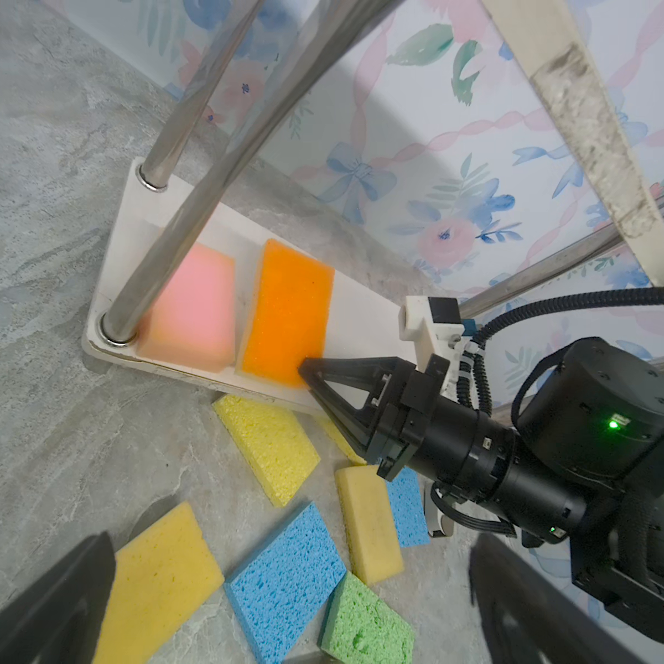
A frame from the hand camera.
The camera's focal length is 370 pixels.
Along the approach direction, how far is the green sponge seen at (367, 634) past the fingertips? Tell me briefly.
Still 146 mm.
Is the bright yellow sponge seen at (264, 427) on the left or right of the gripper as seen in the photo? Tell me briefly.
Left, that's it.
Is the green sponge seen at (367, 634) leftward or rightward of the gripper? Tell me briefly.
Right.
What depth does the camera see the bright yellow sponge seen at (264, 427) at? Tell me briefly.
It's about 392 mm away.
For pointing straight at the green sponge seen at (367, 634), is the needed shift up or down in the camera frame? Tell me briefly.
Camera frame says down.
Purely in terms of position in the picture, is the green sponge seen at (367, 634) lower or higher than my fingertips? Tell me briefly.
In the picture, the green sponge seen at (367, 634) appears lower than the fingertips.
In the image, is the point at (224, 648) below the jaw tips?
Yes.
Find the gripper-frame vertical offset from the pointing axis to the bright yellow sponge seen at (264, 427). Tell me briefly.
It's 167 mm down in the gripper's frame.
